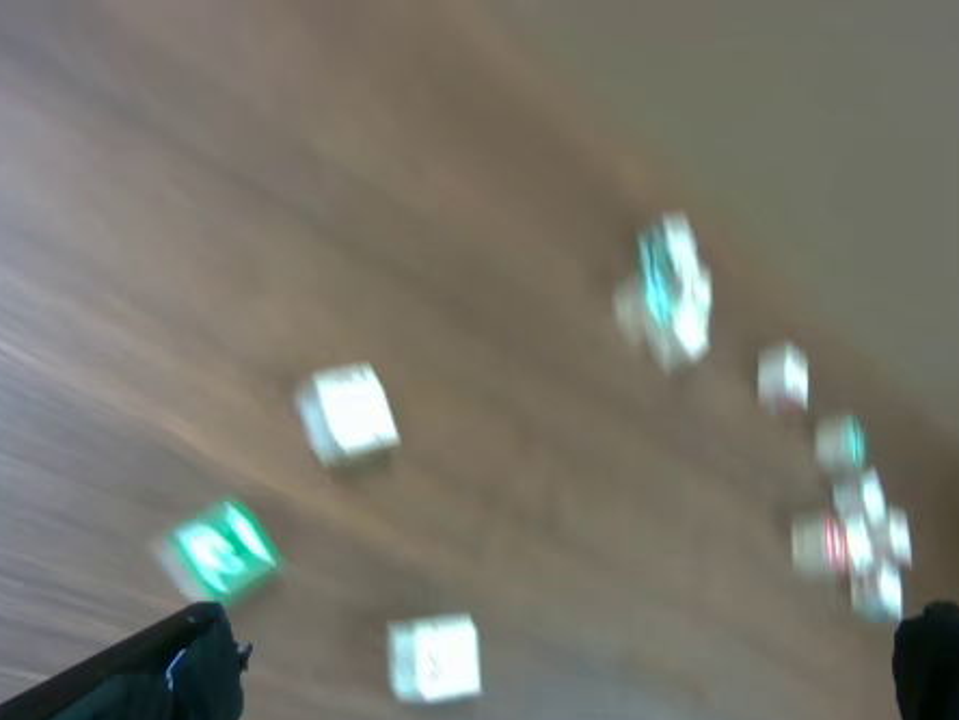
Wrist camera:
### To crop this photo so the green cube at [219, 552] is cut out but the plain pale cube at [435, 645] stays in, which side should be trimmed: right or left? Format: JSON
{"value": "left"}

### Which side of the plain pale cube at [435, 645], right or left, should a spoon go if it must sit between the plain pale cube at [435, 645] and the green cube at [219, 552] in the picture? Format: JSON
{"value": "left"}

